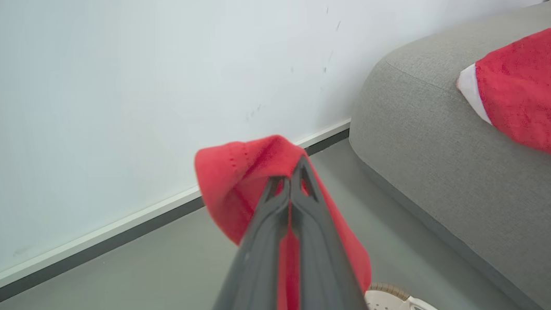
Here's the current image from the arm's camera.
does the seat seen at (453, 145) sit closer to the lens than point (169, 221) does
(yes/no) Yes.
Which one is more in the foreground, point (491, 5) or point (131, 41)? Point (131, 41).
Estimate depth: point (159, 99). ~43.1 cm.
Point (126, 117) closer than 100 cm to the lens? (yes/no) Yes.
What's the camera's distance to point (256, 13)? ~42.9 cm.
